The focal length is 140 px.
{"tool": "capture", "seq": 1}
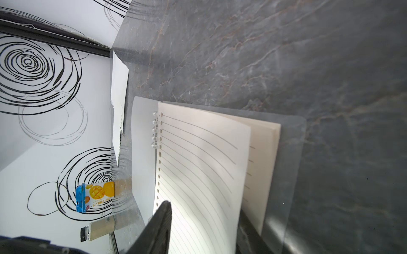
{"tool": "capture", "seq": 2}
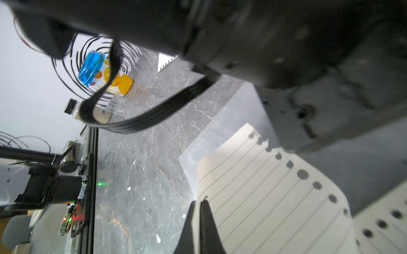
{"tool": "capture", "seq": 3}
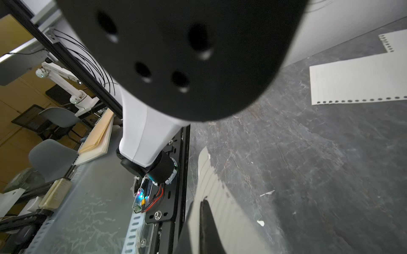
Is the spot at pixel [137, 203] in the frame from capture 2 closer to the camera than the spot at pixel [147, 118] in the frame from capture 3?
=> no
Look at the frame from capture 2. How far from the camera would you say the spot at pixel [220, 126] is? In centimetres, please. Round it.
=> 19 centimetres
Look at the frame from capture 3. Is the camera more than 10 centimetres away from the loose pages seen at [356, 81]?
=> yes
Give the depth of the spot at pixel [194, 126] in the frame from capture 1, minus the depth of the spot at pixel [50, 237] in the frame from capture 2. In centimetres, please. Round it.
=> -32 centimetres
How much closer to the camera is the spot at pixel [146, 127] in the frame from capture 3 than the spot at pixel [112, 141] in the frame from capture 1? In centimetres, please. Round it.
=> 42 centimetres
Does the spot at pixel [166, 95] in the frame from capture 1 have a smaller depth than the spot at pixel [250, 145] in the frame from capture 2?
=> no
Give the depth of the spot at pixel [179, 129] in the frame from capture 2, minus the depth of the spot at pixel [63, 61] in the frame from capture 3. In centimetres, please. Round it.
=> -21 centimetres
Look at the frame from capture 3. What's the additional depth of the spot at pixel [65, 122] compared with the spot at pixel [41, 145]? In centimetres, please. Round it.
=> 41 centimetres
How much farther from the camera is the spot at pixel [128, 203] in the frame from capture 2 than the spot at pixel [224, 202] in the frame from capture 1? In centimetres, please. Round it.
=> 16 centimetres
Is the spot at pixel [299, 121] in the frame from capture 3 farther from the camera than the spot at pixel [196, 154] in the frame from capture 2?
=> yes
